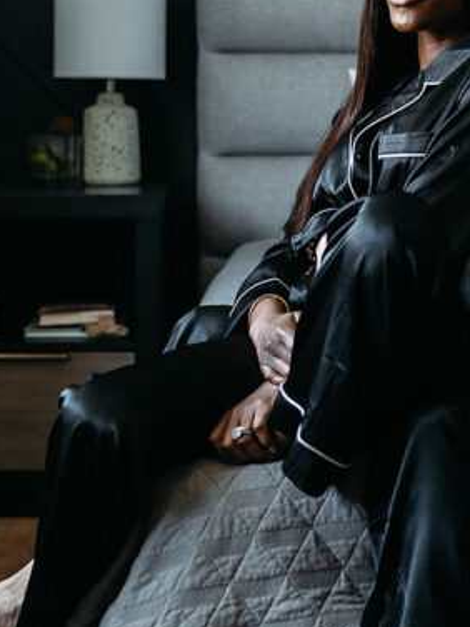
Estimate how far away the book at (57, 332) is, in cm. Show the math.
Endpoints: (24, 330), (100, 330)
True size ~ 17.2 cm
Size in pixels = 100 - 24 = 76 px
Focal length ~ 1360 px
Distance = focal length * true size / size in pixels = 1360 * 17.2 / 76 = 307.8 cm
